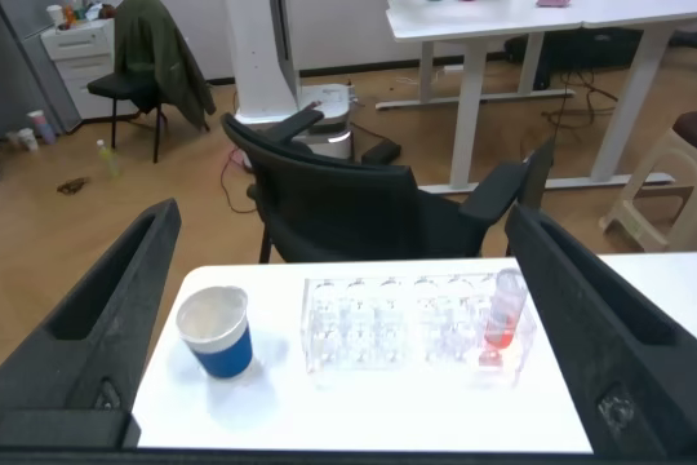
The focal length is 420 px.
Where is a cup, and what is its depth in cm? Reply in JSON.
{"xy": [212, 318], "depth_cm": 47.1}
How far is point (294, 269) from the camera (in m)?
0.60
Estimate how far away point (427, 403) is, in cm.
43.2
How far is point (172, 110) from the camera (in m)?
2.96
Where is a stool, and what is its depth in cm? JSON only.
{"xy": [693, 142], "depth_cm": 119.9}
